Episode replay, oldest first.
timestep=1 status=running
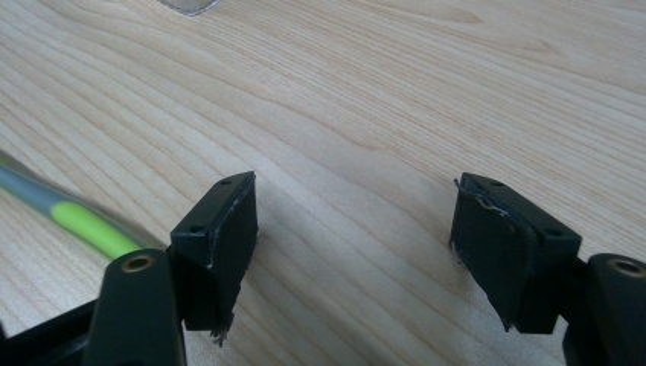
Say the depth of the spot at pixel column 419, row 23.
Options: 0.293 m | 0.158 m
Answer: 0.158 m
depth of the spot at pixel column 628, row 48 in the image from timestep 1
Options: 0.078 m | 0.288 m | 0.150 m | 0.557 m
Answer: 0.150 m
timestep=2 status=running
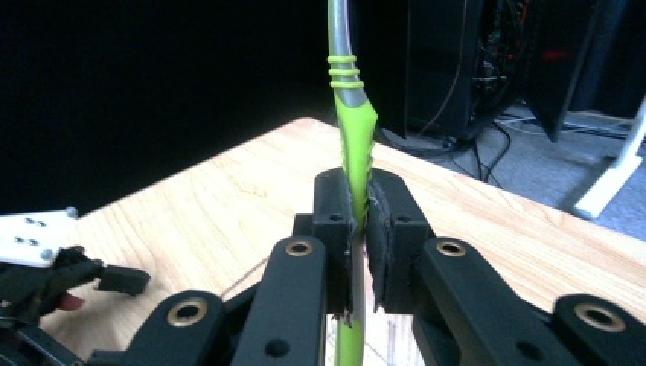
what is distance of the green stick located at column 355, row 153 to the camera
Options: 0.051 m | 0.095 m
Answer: 0.095 m
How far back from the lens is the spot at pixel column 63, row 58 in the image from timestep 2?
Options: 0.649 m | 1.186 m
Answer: 0.649 m
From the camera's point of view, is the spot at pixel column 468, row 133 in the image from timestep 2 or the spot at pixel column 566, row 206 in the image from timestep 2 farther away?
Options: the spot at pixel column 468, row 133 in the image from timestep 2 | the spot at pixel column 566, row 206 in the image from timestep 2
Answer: the spot at pixel column 468, row 133 in the image from timestep 2
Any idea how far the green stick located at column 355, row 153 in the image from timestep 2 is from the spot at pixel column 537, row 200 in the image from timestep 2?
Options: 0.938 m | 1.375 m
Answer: 1.375 m
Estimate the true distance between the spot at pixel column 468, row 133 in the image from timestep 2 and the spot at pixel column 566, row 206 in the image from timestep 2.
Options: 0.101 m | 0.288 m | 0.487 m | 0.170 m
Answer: 0.487 m
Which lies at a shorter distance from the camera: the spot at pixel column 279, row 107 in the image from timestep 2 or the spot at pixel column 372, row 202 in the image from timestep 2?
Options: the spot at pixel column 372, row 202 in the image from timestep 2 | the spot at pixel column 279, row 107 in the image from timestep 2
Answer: the spot at pixel column 372, row 202 in the image from timestep 2
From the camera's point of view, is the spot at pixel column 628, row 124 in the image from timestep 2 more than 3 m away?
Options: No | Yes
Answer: No
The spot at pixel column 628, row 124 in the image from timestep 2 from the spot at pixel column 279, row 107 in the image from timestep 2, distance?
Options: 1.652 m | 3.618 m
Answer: 1.652 m
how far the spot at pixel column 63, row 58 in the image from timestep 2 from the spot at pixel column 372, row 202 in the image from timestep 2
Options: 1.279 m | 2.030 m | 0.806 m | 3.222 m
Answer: 0.806 m
